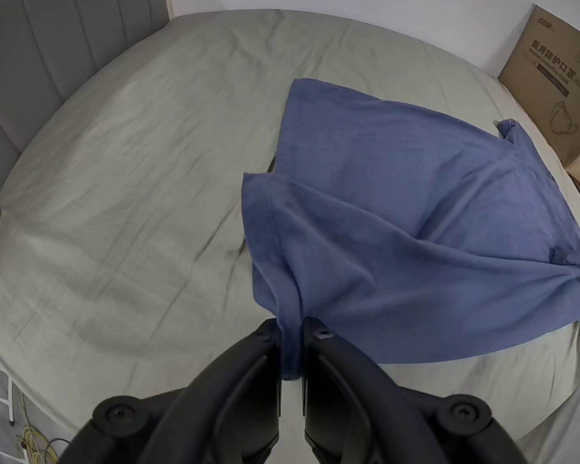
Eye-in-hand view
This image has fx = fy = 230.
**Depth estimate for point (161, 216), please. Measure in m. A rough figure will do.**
About 0.21 meters.

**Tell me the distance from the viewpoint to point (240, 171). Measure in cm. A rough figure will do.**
The depth is 24 centimeters.

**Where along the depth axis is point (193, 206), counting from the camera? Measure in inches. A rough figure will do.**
8 inches from the camera.

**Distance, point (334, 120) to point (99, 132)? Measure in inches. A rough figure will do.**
approx 14 inches

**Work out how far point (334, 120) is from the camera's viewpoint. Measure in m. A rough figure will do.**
Close to 0.27 meters.

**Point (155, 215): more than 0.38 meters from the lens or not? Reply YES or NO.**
NO

